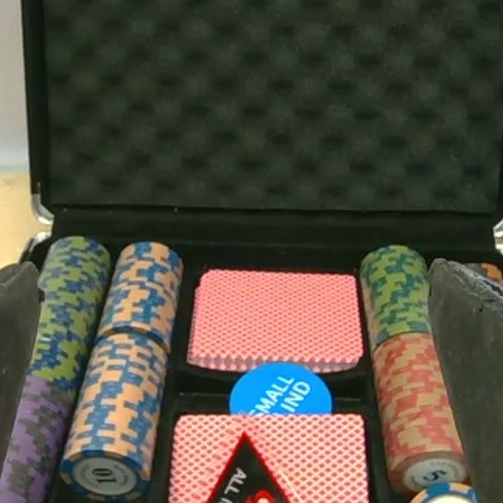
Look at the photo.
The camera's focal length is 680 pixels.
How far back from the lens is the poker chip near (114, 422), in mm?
298 mm
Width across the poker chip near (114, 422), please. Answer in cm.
3.7 cm
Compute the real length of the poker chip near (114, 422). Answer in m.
0.078 m
